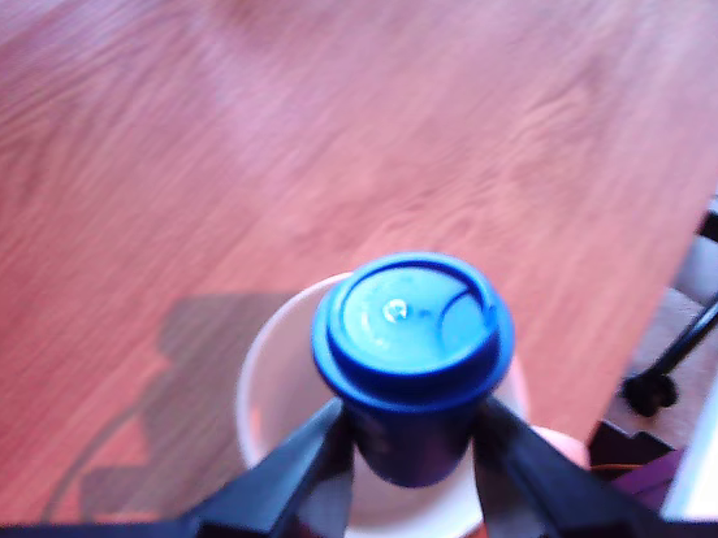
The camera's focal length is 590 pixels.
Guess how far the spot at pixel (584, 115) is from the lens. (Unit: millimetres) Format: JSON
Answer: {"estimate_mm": 308}
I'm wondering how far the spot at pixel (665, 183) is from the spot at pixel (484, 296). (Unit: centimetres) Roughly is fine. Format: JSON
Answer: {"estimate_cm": 25}
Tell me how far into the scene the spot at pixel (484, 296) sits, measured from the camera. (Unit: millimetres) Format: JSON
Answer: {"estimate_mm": 90}
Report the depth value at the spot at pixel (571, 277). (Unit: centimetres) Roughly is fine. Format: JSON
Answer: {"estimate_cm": 27}
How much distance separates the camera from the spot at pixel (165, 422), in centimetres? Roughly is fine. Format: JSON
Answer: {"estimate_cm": 23}
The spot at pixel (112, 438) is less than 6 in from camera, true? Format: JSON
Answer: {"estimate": false}
